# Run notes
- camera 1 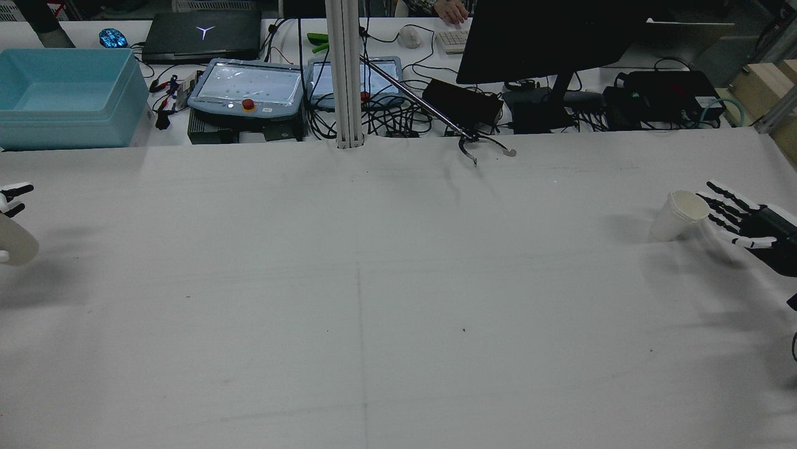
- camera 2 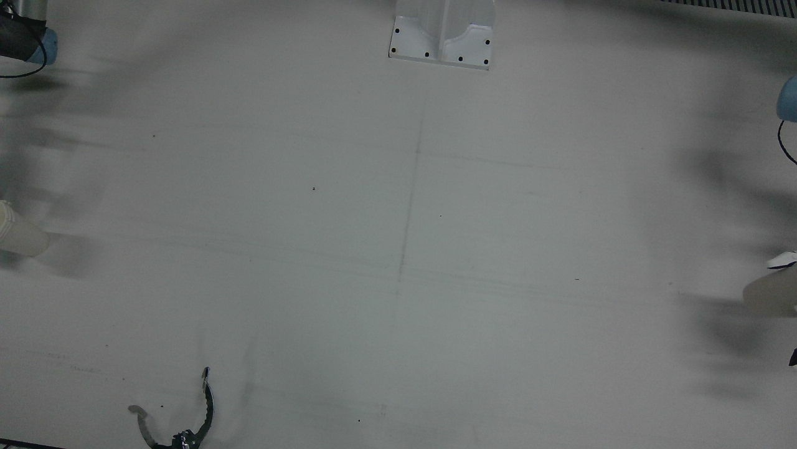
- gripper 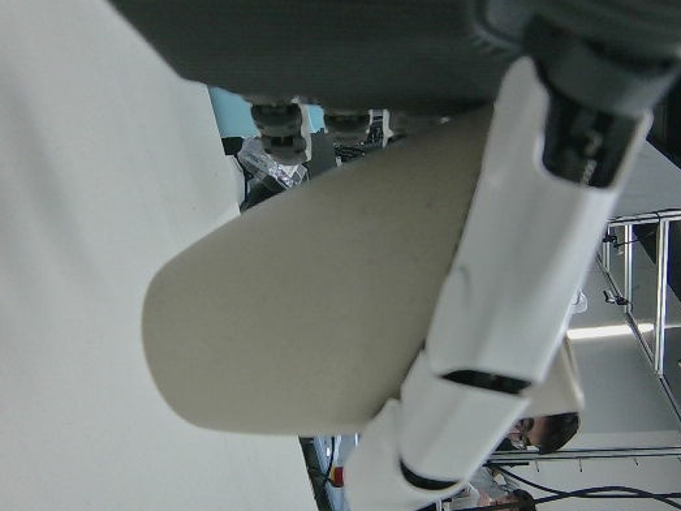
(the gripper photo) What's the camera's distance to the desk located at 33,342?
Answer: The desk located at 33,342 appears at a camera distance of 31.1 cm.
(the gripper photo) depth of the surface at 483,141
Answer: The camera sees the surface at 483,141 at a depth of 12.4 cm.
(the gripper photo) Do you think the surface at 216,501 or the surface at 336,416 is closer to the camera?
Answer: When the surface at 216,501 and the surface at 336,416 are compared by distance to the camera, the closer is the surface at 336,416.
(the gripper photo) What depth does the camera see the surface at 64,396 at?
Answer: The range from the camera to the surface at 64,396 is 32.9 cm.
